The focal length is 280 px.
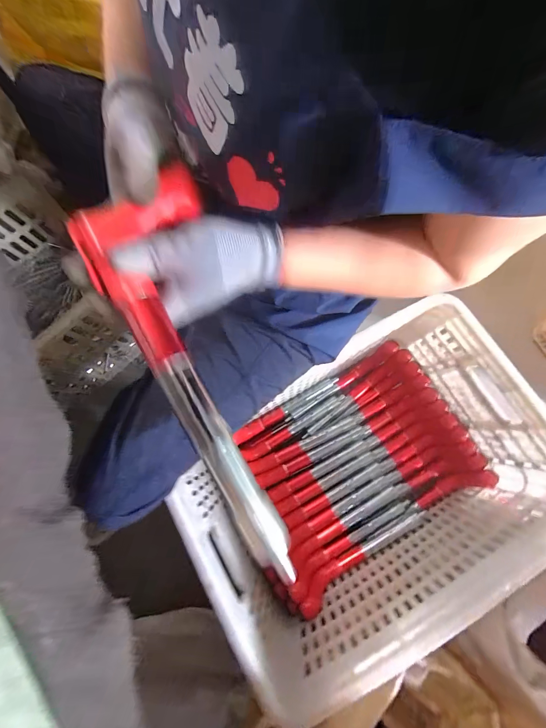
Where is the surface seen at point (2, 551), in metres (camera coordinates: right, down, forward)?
(-0.189, 0.131, 0.199)

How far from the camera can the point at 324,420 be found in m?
0.716

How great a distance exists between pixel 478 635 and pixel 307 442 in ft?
1.350

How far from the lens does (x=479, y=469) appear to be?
0.639 metres

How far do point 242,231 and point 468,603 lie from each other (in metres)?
0.578

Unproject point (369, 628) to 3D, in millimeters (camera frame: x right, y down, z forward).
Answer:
(157, 429, 461)

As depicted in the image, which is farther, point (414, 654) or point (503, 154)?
point (414, 654)

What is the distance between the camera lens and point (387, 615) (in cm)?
46.5

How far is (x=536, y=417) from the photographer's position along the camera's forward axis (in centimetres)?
46.8

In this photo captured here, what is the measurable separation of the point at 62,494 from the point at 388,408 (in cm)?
67.1

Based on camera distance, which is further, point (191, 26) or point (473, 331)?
point (473, 331)

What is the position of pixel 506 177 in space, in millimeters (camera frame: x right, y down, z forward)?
(121, -97, 147)

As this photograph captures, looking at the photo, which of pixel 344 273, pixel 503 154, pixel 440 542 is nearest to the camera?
pixel 503 154

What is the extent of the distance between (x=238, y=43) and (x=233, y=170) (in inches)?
2.37

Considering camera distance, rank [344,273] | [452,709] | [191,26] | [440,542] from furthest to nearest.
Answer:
1. [440,542]
2. [452,709]
3. [344,273]
4. [191,26]

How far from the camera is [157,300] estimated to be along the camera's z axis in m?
0.216

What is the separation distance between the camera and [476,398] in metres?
0.567

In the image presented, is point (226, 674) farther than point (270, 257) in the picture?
Yes

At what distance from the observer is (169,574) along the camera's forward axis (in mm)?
612

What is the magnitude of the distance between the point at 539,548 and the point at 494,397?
241 millimetres

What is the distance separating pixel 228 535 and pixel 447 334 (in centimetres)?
57.5

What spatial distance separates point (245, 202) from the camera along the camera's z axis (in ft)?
0.707

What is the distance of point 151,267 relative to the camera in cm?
20.6
